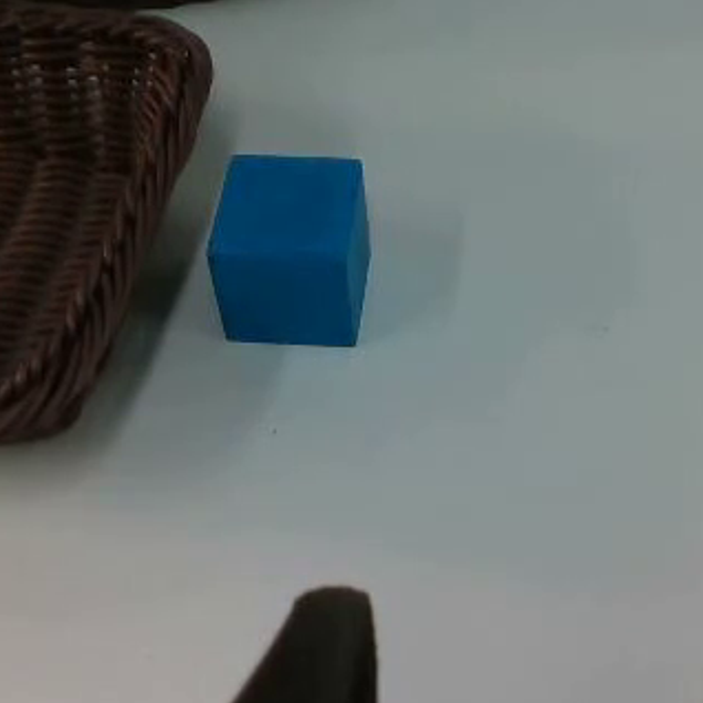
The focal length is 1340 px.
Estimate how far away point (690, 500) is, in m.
0.447
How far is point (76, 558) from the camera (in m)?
0.444
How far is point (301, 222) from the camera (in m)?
0.469
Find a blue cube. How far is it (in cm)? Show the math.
Location: (290, 246)
Edge pixels: (285, 341), (292, 158)
Apparent span = √((292 - 285)² + (341 - 158)²) = 183 px
Physical span ≈ 6.7 cm
Depth = focal length × physical span / apparent span = 1340 × 6.7 / 183 = 49.1 cm
